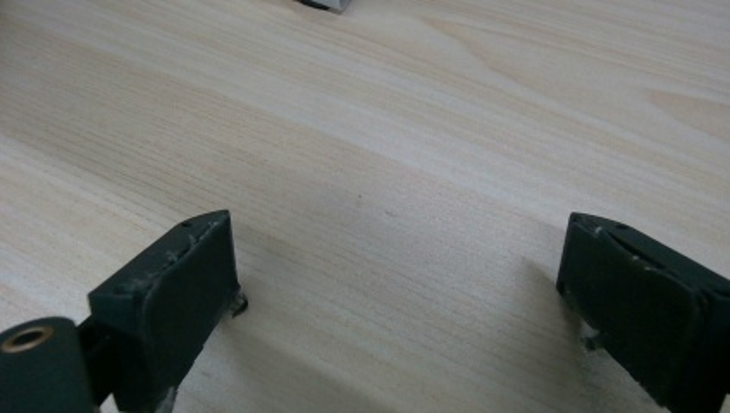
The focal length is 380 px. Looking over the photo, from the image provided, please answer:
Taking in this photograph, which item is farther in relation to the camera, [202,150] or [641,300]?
[202,150]

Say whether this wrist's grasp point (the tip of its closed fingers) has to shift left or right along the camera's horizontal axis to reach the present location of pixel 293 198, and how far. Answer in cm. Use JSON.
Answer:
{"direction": "left", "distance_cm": 3.0}

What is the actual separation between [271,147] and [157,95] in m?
0.049

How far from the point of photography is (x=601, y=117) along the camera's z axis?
0.129 m

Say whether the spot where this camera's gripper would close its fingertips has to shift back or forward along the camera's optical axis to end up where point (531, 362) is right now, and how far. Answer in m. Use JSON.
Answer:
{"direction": "back", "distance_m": 0.020}

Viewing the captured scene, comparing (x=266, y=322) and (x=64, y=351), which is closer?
(x=64, y=351)

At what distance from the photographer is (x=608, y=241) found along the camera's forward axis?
72mm

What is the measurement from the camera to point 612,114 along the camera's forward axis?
0.428ft

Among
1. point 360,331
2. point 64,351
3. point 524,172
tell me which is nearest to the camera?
point 64,351

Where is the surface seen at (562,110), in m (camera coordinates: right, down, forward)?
(0.070, -0.033, 0.131)

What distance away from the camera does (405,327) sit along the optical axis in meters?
0.096

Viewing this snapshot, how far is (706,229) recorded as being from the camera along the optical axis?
0.360 feet

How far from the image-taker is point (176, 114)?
0.128 m

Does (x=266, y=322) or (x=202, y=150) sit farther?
(x=202, y=150)

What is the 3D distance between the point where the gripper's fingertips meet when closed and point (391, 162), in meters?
0.022

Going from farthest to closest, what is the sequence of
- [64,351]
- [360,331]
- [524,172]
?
[524,172] > [360,331] > [64,351]

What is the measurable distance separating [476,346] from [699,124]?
114 mm

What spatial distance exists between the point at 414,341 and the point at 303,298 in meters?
0.031

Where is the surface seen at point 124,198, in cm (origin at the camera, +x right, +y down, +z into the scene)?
(-7.3, -0.2, 11.3)

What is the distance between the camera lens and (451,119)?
0.129 meters

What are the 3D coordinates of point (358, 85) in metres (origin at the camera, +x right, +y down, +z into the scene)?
(-0.002, -0.044, 0.136)

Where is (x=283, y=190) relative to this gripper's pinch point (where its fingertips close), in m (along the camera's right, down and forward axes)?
(-0.034, -0.011, 0.003)

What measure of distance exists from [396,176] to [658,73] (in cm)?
11.1

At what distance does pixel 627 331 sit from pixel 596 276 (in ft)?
0.038

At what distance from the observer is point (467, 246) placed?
10.7 centimetres

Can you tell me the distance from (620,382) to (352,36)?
0.141 metres

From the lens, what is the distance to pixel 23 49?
5.63 inches
